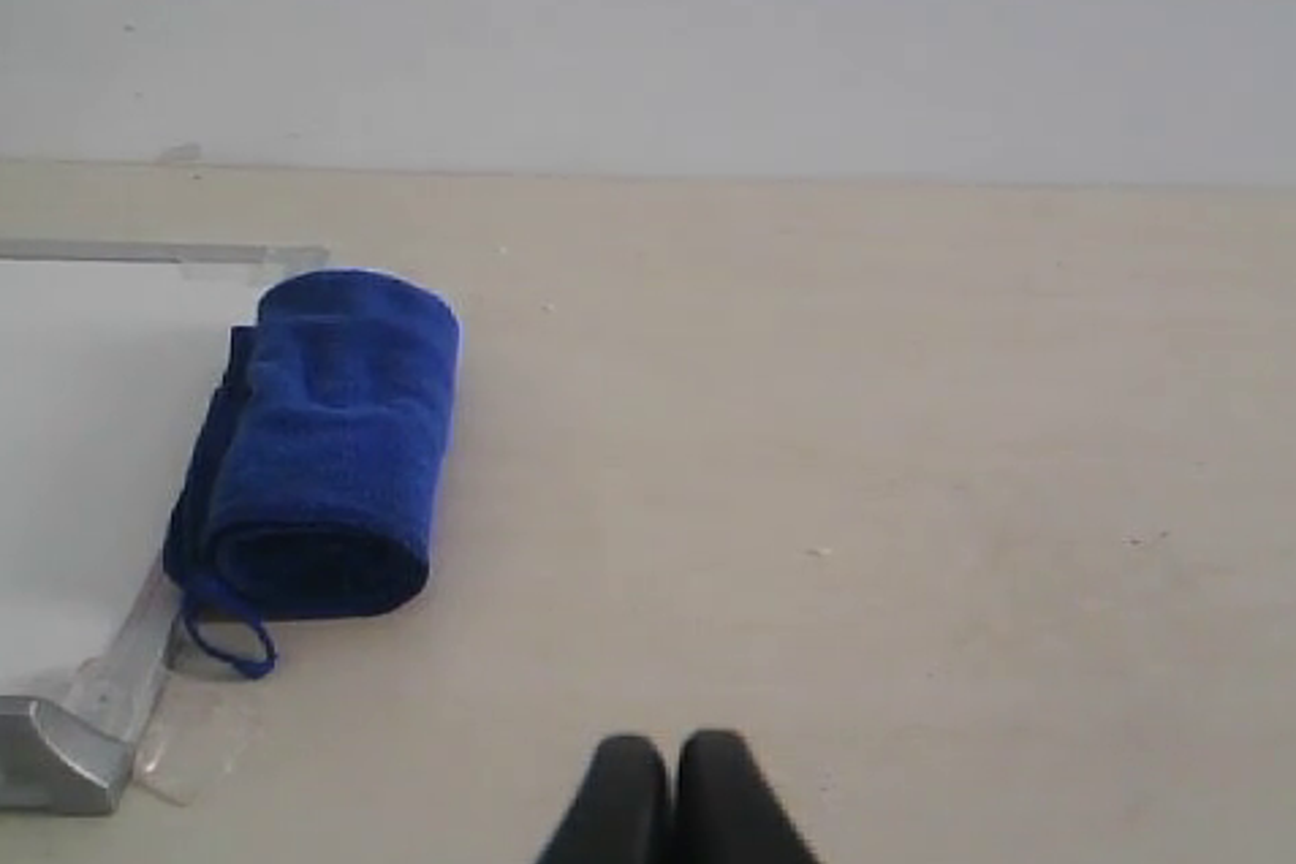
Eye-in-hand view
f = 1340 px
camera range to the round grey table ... round grey table not found
the blue cloth measured width ... 8.1 centimetres
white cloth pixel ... not in this picture
